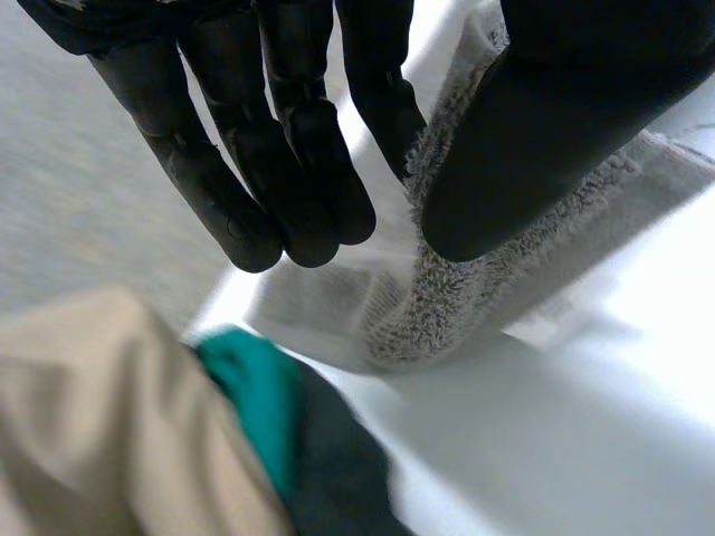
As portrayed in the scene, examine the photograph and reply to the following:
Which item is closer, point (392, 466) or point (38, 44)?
point (392, 466)

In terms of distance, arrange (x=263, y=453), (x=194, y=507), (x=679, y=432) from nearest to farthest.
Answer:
1. (x=679, y=432)
2. (x=194, y=507)
3. (x=263, y=453)

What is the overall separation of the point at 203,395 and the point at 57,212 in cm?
38.0

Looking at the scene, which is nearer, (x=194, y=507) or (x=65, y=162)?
(x=194, y=507)

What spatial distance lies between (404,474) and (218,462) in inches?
3.37

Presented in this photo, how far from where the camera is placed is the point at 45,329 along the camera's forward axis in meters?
0.216

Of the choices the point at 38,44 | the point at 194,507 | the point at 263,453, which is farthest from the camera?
the point at 38,44

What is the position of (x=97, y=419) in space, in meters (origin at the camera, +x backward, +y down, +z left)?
(-0.180, 0.061, 0.108)

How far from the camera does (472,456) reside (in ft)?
0.615

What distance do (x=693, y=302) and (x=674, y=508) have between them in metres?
0.077

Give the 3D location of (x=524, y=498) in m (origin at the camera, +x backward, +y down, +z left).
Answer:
(-0.164, 0.086, -0.063)

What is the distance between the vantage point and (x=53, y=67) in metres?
0.456

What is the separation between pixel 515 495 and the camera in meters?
0.167

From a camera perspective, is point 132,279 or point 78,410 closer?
point 78,410

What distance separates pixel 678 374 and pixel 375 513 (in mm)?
130

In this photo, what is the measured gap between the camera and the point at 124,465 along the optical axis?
7.00 inches

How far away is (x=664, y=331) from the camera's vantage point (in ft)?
0.551

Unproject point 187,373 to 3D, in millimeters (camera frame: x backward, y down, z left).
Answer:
(-227, 53, 89)

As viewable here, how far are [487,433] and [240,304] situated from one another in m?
0.355

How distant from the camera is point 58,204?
0.478 m

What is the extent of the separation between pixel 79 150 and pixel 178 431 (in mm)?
417

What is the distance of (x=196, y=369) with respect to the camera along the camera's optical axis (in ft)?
0.783

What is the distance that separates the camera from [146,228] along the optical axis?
527 mm
